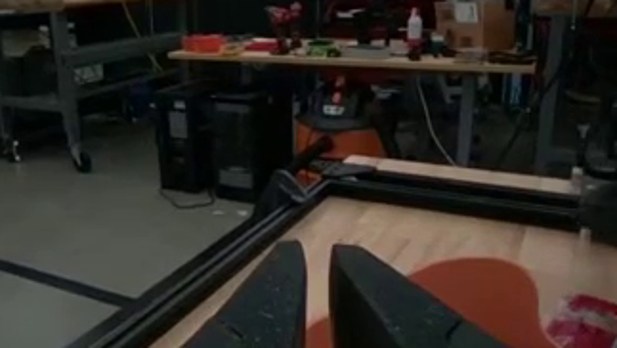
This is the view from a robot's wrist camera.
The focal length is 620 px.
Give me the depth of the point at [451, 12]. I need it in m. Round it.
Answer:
Depth: 2.76 m.
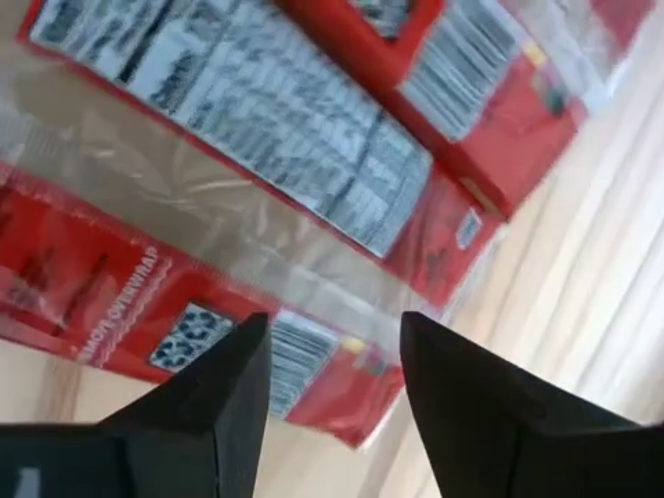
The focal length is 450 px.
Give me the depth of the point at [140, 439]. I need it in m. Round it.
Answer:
Depth: 0.03 m.
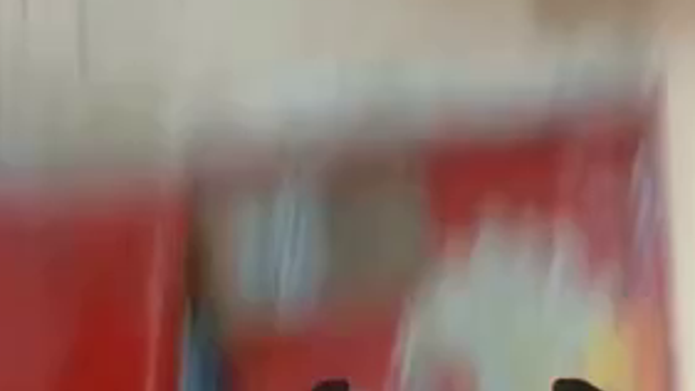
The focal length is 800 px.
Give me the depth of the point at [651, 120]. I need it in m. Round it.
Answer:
Depth: 0.19 m.
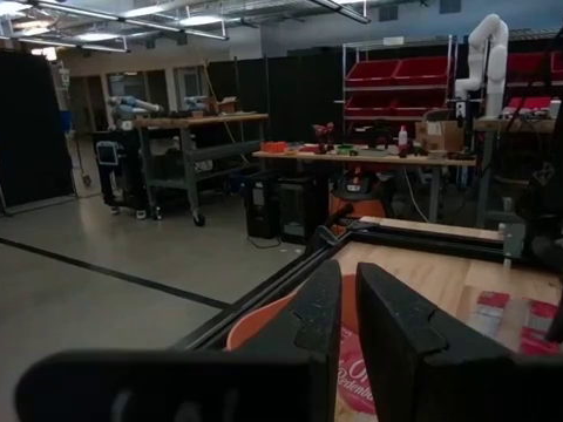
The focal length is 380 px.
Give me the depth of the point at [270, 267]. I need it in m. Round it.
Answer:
Depth: 2.53 m.
